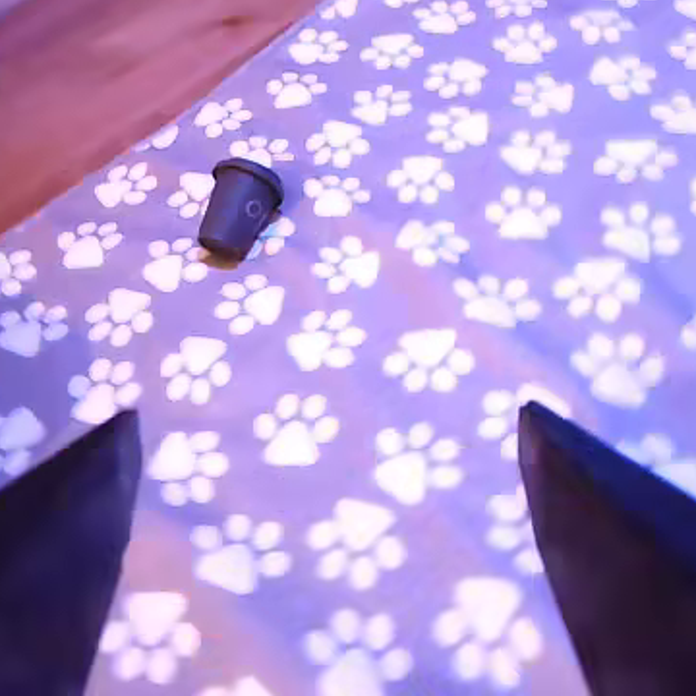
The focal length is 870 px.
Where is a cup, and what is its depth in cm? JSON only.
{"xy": [248, 194], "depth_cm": 39.8}
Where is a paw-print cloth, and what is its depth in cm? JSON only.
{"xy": [582, 144], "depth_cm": 41.4}
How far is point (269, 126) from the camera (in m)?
0.466
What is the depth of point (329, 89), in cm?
47.6
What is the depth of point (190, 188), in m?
0.444
